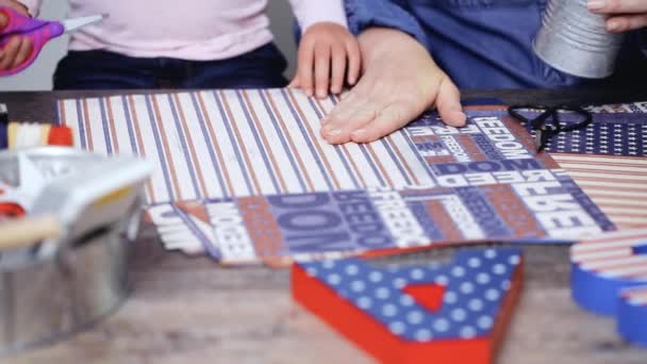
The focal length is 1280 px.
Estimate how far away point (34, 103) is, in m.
1.374
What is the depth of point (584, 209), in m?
1.159
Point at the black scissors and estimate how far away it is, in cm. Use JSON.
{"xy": [550, 121], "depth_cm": 135.0}
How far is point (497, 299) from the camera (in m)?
1.001
